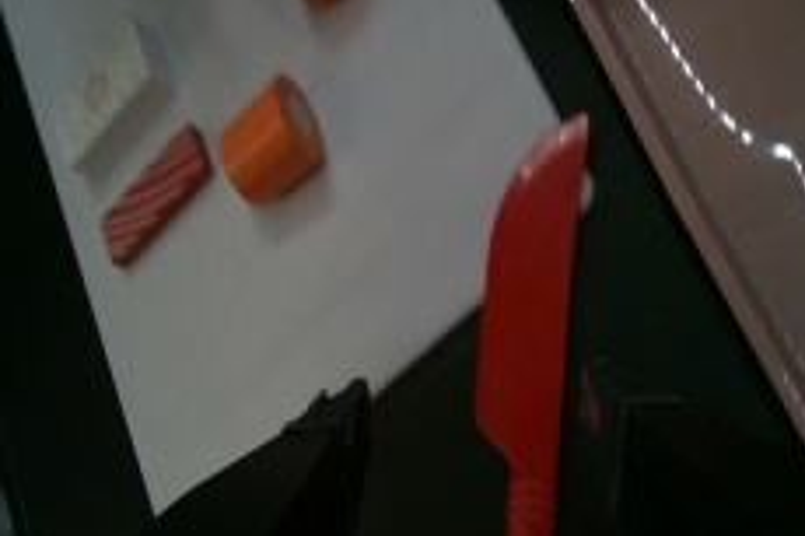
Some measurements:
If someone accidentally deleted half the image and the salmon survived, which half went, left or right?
right
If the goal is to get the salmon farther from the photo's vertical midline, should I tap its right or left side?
right
